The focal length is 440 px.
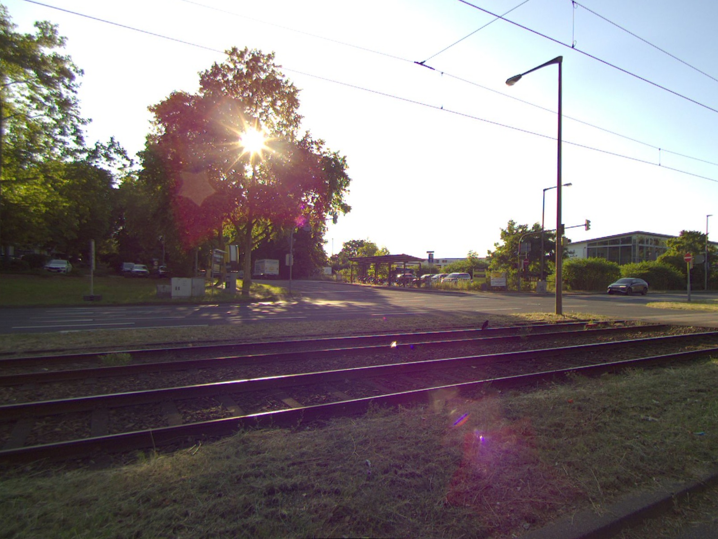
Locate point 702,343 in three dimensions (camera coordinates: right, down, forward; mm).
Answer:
(8329, 1726, 10818)

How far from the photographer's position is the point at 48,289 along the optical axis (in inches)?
997

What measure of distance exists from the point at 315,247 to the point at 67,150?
173 feet

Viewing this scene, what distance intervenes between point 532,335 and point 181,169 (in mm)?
26868

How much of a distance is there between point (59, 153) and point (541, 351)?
3082 cm

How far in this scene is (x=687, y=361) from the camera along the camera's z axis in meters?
7.39

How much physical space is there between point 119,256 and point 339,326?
193ft

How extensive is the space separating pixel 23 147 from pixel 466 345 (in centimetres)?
2623

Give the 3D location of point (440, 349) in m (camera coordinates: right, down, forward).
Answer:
(1.66, 1.57, 9.04)

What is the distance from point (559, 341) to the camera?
10.6 m

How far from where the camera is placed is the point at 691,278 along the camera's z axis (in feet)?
208

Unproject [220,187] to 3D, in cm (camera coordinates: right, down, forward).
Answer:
(-1142, -649, 3632)

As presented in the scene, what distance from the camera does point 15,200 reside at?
27.7 metres

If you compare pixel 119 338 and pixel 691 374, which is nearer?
pixel 691 374

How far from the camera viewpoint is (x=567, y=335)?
1178 centimetres

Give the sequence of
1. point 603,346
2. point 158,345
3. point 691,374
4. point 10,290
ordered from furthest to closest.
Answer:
point 10,290
point 603,346
point 158,345
point 691,374

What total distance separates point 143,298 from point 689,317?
987 inches

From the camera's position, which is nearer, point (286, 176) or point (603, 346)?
point (603, 346)

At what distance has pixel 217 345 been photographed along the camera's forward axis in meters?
9.07

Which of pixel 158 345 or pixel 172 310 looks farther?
pixel 172 310

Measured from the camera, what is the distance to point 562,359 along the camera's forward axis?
843 centimetres

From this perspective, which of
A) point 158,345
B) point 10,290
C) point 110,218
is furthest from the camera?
point 110,218

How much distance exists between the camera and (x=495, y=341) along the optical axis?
10.4 meters
